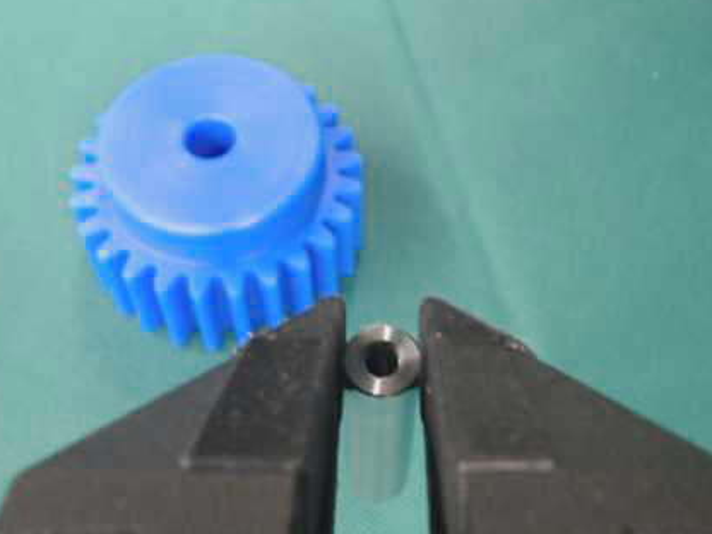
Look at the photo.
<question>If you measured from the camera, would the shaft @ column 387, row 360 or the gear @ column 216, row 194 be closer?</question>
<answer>The shaft.</answer>
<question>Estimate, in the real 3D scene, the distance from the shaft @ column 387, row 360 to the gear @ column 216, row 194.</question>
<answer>5.5 in.</answer>
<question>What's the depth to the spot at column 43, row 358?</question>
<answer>12.0 in.</answer>
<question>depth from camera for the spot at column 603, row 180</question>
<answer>13.3 in.</answer>
